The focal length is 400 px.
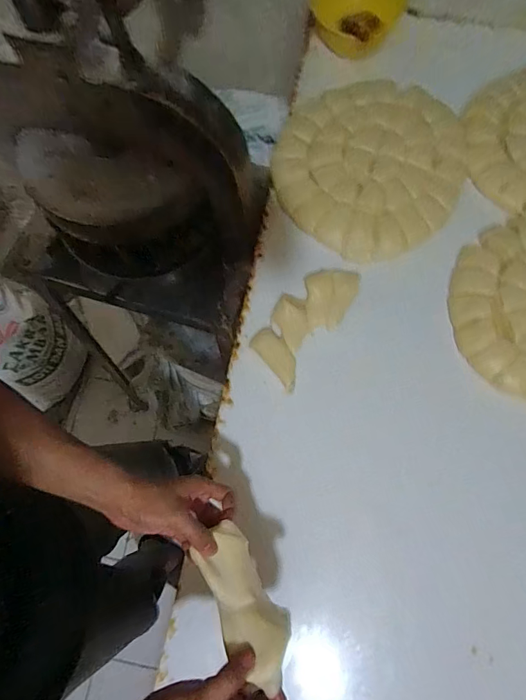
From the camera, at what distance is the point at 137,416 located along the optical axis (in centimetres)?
145.7

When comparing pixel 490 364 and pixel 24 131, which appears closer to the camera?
pixel 490 364

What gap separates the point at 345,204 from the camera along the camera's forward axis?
0.709m

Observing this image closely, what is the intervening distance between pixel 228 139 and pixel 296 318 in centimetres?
26.3

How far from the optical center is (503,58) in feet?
2.816

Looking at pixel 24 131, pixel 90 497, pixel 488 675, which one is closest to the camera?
pixel 90 497

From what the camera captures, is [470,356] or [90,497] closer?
[90,497]

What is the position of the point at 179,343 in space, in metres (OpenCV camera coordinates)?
(-0.229, -0.005, 1.175)

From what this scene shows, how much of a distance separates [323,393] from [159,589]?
0.686 meters

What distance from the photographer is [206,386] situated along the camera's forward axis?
4.695ft

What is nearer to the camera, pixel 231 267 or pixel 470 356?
pixel 470 356

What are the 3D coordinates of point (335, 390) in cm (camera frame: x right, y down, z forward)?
(11.7, 6.7, 61.5)

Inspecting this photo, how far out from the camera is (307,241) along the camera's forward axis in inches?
27.91

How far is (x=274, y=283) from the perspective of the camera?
2.280 ft

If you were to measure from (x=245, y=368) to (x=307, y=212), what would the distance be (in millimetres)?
283

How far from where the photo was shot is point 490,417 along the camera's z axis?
57.6cm

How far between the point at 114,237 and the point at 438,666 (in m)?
0.836

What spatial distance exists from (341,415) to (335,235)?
0.306m

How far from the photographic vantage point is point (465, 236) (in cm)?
67.3

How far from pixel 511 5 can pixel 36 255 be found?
3.244ft

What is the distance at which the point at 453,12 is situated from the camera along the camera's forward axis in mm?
844

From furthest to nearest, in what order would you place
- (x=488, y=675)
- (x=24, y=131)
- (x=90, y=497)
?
(x=24, y=131) > (x=488, y=675) > (x=90, y=497)

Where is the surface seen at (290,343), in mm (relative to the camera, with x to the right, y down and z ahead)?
(47, -5, 651)
